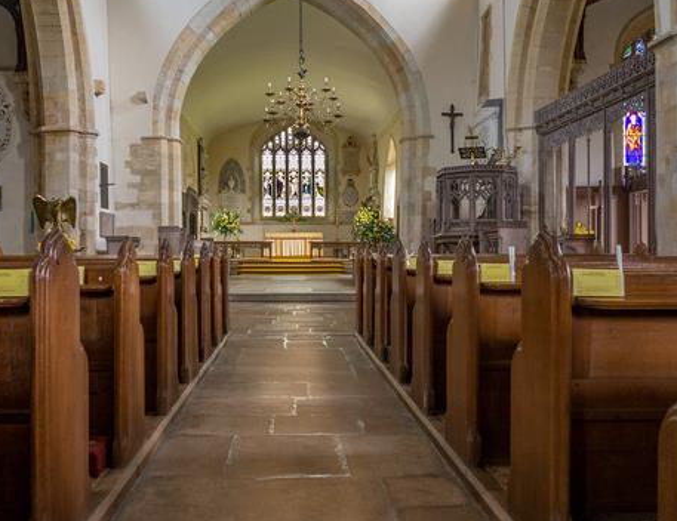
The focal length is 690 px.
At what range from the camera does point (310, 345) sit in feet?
20.5

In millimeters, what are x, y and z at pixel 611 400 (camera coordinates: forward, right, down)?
(2043, 778, 403)

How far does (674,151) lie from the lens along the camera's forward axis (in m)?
6.16

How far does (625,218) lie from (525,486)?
11.7 metres

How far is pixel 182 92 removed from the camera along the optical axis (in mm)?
12256

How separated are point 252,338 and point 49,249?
4.91m

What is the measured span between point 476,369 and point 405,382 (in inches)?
69.6

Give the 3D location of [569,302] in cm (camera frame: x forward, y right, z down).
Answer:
(193, 62, 12)

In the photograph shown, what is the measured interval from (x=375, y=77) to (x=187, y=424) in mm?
14345

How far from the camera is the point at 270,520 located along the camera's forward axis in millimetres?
2259

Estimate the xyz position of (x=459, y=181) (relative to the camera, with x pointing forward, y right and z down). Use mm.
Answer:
(10274, 1751, -1147)

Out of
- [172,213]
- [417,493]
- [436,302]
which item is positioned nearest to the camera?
[417,493]

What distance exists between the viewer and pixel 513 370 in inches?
90.7

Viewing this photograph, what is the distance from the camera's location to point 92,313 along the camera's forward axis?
2.80m

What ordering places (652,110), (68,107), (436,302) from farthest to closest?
(68,107), (652,110), (436,302)

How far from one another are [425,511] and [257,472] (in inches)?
28.2

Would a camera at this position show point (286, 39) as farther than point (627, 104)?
Yes

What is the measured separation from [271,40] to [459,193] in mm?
7092

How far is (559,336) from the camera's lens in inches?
75.7

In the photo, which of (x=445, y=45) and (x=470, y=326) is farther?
(x=445, y=45)

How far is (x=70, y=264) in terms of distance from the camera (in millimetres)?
2013

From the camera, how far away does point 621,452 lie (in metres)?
2.06
